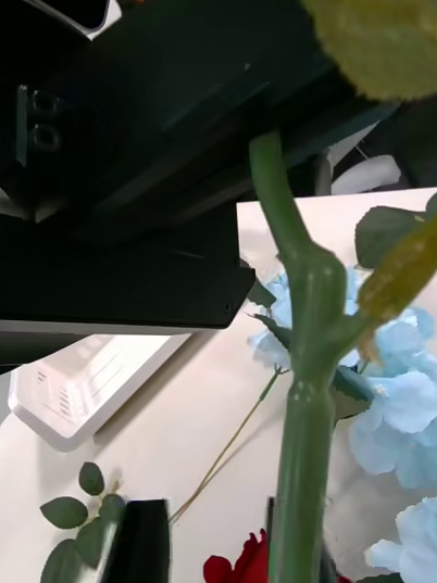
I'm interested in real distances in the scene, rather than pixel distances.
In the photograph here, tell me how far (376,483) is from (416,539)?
15.6 cm

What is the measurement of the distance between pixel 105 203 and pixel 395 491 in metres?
0.283

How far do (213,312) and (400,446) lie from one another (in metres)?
0.192

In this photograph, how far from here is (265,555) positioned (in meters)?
0.235

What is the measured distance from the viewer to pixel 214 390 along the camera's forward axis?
1.619ft

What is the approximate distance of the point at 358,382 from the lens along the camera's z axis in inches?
9.87

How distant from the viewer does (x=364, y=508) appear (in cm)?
28.2

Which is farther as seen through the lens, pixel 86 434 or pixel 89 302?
pixel 86 434

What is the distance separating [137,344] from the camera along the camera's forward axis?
2.354 feet

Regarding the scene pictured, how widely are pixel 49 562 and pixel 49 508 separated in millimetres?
59

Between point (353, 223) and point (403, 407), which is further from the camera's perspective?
point (353, 223)

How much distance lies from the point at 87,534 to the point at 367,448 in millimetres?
325

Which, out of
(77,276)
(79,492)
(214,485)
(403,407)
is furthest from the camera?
(79,492)

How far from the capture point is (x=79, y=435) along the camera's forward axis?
551 mm

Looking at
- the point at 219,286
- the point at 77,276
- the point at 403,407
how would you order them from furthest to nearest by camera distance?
the point at 403,407, the point at 219,286, the point at 77,276

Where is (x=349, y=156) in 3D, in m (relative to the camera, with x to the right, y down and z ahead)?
(0.784, -0.808, 2.588)

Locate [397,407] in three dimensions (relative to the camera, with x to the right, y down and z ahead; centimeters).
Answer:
(10.1, 6.6, 24.2)

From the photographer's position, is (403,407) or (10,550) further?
(10,550)

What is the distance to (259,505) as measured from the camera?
0.337 m

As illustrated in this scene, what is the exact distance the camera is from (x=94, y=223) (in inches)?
3.19

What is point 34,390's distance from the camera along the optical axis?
62.3 cm

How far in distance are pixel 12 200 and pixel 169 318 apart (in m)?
0.043

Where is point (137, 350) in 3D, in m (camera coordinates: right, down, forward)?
(-0.134, 0.097, 0.702)
